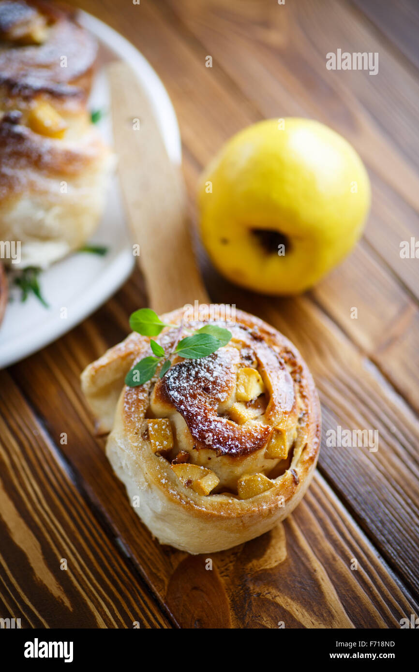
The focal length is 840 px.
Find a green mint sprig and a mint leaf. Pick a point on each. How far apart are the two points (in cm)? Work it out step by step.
Green mint sprig: pixel (180, 346), depth ~ 34.8 cm
Mint leaf: pixel (197, 346), depth ~ 34.5 cm
Difference across the image ~ 0.7 cm
Depth difference = 34.8 - 34.5 = 0.3 cm
Distance = sqrt(difference across the image**2 + depth difference**2) = sqrt(0.7**2 + 0.3**2) = 0.8 cm
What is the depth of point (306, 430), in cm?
35.8
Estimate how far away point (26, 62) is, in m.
0.431
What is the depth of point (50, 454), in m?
0.393
